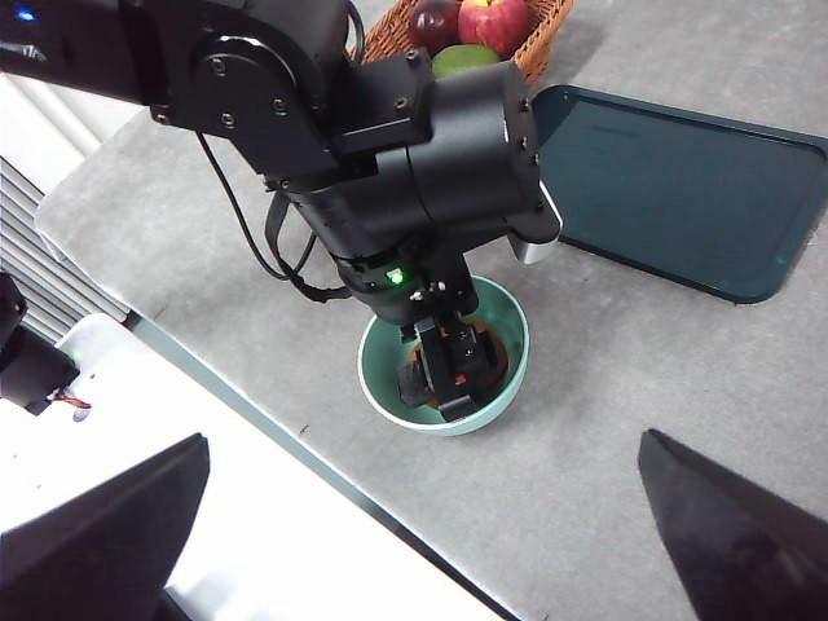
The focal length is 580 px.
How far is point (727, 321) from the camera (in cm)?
40.2
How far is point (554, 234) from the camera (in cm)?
30.3
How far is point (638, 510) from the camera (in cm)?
35.5
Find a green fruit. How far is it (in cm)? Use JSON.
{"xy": [456, 58], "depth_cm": 55.5}
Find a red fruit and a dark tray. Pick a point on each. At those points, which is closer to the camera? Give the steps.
Red fruit: at (432, 25), depth ~ 58.4 cm
Dark tray: at (703, 201), depth ~ 45.6 cm
Depths: 45.6 < 58.4
Closer to the camera: dark tray
